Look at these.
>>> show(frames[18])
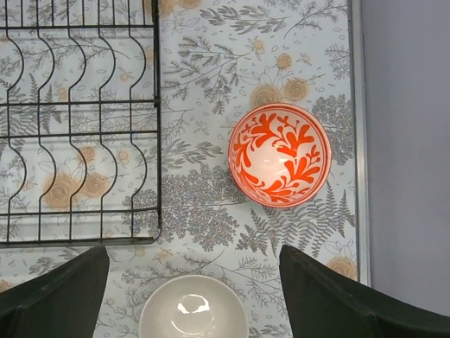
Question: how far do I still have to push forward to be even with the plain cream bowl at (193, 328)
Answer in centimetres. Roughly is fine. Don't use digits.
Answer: seven centimetres

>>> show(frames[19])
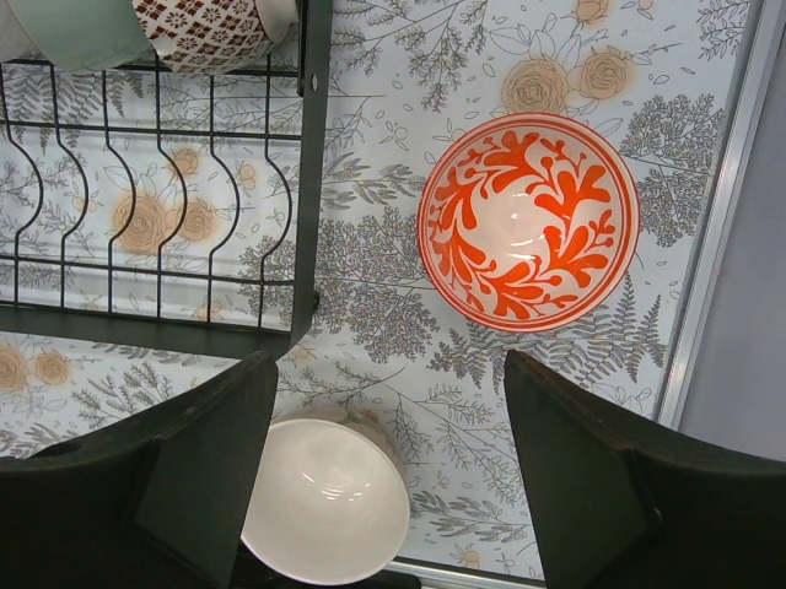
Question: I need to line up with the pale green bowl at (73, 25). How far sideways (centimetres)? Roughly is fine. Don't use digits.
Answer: left by fifteen centimetres

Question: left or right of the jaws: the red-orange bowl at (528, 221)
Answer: right

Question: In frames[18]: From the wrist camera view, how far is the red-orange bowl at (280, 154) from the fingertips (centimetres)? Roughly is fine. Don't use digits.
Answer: thirty centimetres

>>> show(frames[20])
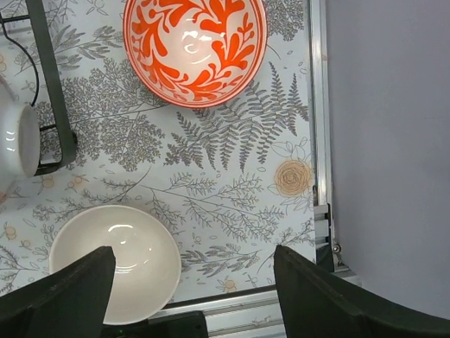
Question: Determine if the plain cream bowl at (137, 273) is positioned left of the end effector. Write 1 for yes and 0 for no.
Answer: 1

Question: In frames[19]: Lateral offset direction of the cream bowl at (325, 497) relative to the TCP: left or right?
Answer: left

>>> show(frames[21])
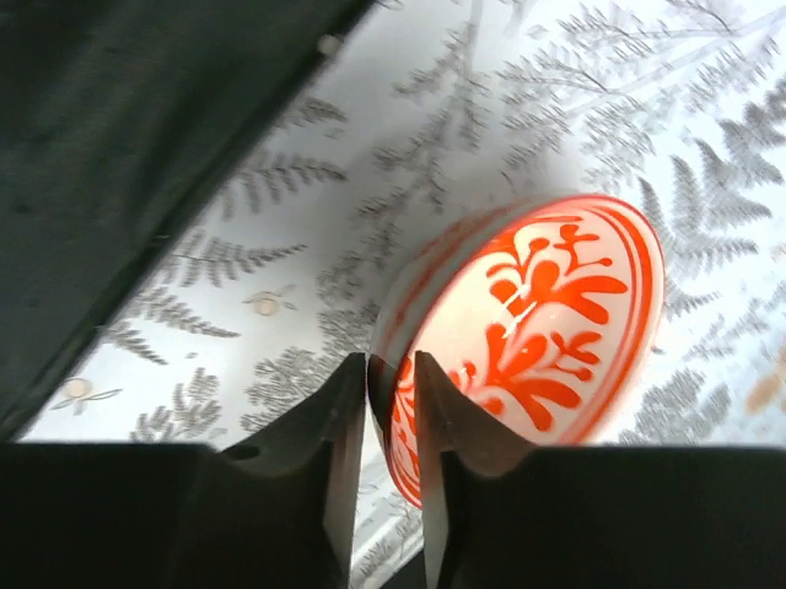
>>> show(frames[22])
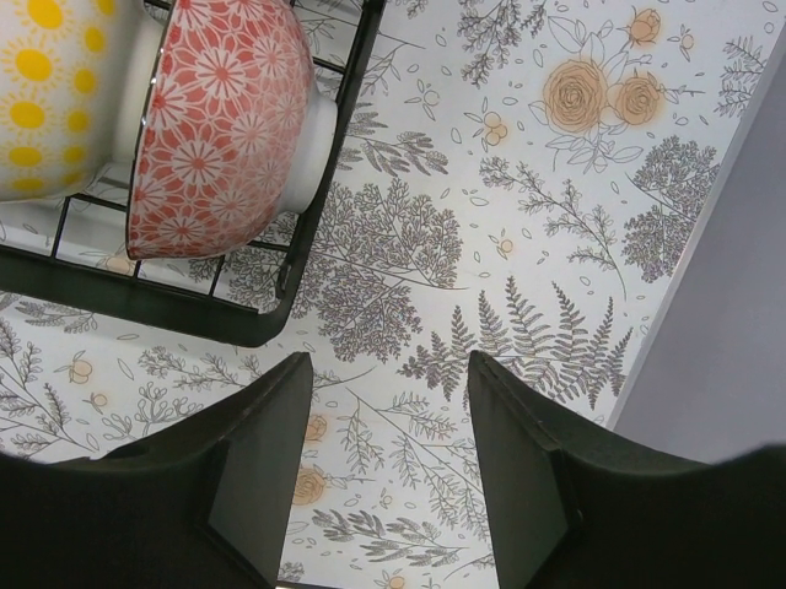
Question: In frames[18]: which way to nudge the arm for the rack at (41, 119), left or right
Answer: left

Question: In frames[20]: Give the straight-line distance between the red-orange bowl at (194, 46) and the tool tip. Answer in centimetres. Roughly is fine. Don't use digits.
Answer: twenty-three centimetres

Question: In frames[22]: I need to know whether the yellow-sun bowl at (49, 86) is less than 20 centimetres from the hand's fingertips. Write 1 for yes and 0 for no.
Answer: 1

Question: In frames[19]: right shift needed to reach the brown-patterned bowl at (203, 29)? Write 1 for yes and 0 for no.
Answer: 0

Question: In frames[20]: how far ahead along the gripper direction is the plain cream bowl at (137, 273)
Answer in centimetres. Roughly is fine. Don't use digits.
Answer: ten centimetres

